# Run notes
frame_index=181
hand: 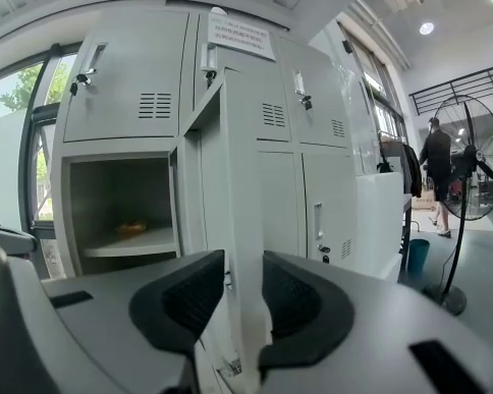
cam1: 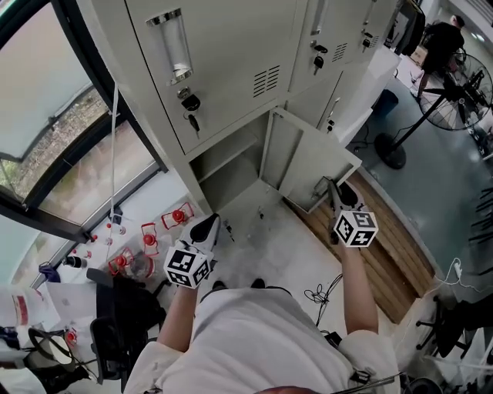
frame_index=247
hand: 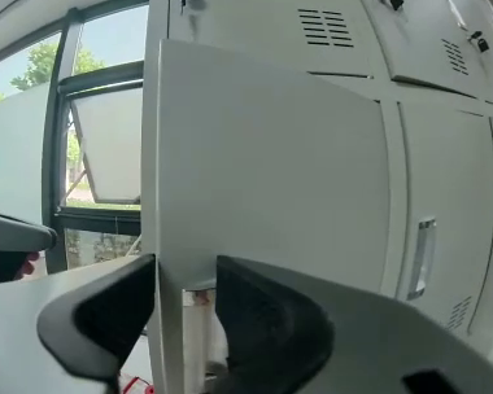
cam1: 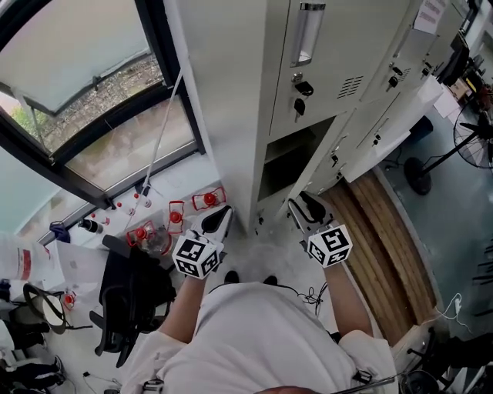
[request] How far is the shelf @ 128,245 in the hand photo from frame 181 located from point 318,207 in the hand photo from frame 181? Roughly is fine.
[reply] approximately 519 millimetres
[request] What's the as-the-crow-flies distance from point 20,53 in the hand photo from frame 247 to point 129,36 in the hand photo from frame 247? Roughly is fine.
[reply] approximately 1237 millimetres
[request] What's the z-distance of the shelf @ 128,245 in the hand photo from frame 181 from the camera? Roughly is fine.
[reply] approximately 316 millimetres
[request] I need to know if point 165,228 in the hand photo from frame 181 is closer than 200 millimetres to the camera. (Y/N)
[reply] N
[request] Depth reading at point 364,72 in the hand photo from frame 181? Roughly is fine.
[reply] approximately 2065 millimetres
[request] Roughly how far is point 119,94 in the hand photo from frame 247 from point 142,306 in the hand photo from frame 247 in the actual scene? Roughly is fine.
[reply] approximately 1252 millimetres
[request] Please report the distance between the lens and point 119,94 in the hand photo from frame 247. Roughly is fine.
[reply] approximately 891 millimetres
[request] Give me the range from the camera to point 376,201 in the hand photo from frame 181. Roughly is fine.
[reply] approximately 486 millimetres
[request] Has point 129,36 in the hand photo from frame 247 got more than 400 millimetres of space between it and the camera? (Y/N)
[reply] Y
